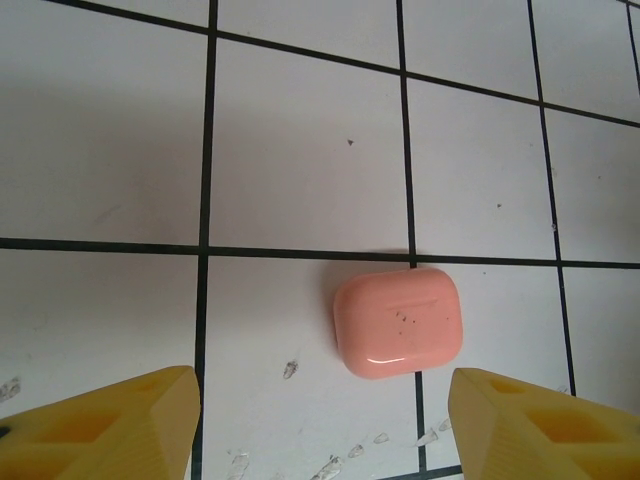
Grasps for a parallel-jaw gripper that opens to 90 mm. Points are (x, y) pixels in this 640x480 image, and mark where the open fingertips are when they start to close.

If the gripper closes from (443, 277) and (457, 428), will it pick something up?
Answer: No

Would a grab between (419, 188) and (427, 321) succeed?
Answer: No

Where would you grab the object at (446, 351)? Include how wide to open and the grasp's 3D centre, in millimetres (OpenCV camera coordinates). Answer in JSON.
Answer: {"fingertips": [[383, 247], [398, 395]], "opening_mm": 67, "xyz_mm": [33, 36, 181]}

